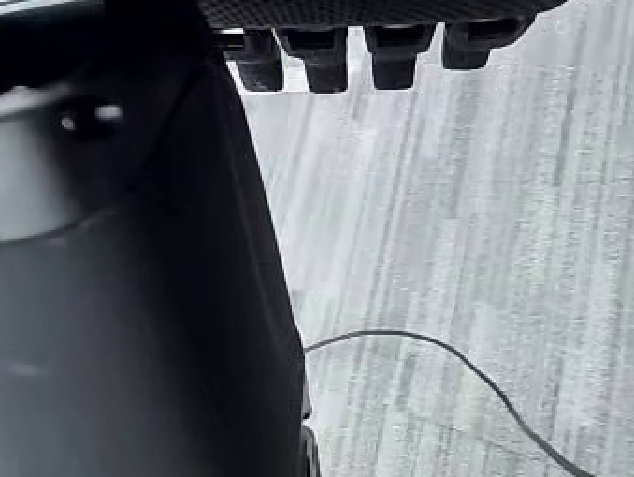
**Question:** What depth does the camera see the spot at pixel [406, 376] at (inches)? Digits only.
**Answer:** 30

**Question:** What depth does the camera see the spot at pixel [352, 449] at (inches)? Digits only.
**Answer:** 31

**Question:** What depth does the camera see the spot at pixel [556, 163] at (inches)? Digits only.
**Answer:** 28

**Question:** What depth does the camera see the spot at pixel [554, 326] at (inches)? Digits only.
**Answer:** 27

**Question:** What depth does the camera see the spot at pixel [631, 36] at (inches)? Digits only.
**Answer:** 27

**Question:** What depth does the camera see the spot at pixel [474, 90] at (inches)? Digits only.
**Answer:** 32

